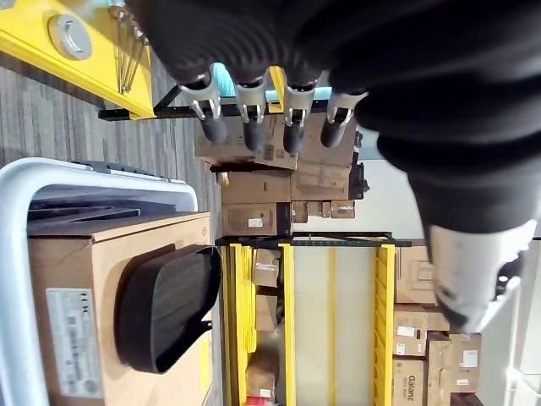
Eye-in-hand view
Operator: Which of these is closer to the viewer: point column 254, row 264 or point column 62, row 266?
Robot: point column 62, row 266
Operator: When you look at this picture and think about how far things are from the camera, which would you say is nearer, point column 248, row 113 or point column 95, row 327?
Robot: point column 248, row 113
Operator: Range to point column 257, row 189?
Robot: 1710 millimetres
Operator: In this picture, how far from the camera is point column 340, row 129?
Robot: 188 millimetres
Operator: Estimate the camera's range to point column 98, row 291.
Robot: 270 millimetres
